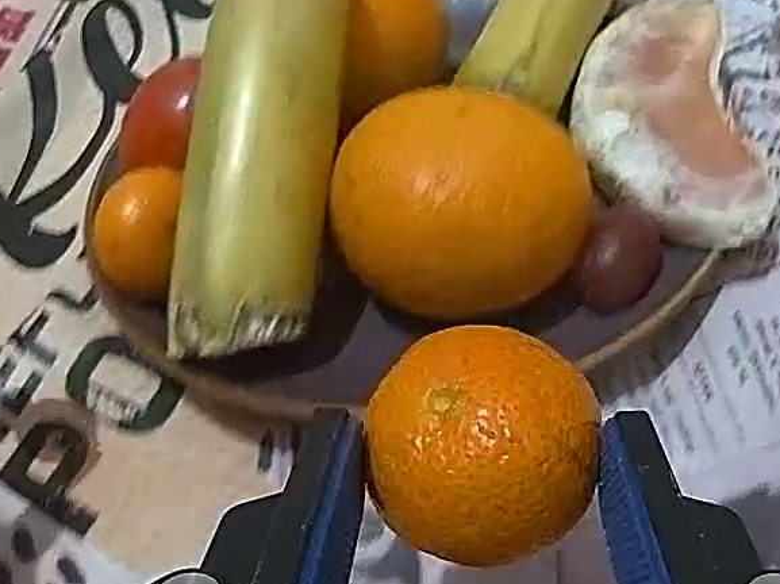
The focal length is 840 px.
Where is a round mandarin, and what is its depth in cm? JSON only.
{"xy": [481, 463], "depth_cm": 11.1}
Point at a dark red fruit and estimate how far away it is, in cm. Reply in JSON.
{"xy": [621, 256], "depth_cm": 19.7}
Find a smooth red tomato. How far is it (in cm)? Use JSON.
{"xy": [164, 114], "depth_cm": 21.9}
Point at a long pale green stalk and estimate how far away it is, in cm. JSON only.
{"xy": [258, 138], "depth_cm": 18.8}
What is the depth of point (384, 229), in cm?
18.8
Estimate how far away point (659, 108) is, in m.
0.231
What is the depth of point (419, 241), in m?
0.185
